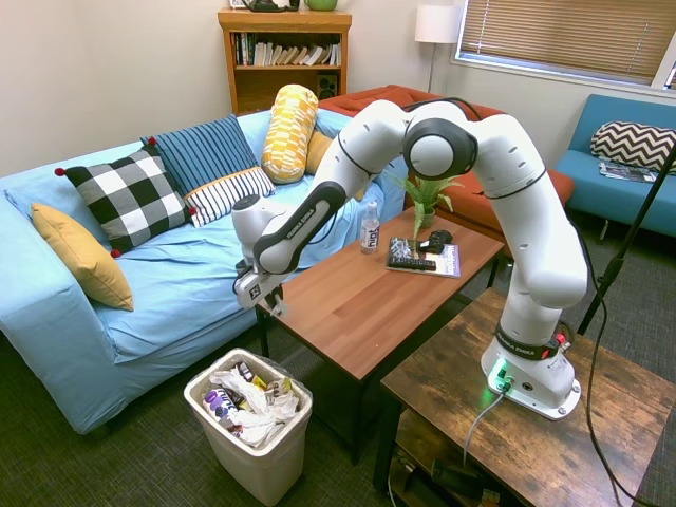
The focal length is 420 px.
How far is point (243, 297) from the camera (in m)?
1.005
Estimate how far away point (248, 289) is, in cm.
100.9
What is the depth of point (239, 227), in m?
0.948
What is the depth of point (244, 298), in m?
1.007
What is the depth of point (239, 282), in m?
0.998
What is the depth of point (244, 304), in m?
1.017
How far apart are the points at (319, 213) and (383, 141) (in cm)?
18.5
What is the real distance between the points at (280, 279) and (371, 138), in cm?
47.8
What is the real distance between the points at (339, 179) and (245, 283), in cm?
36.4
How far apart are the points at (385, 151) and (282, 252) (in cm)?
28.9
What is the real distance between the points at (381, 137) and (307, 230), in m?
0.231
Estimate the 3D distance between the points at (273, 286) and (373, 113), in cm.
51.9
